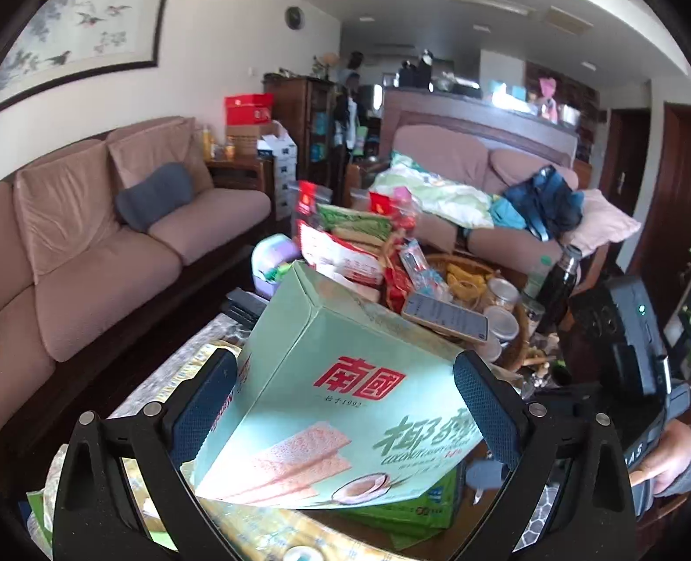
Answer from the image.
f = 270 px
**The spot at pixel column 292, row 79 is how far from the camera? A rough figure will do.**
I'd say 1.8 meters.

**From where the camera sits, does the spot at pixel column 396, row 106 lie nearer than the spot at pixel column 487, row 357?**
No

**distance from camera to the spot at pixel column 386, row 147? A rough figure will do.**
I'd say 1.8 meters.

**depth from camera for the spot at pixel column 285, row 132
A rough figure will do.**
Approximately 1.9 meters.

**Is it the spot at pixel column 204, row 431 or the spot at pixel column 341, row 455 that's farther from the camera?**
Looks like the spot at pixel column 341, row 455.

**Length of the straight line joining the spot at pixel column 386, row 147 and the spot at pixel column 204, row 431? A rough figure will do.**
Roughly 2.0 meters in a straight line.

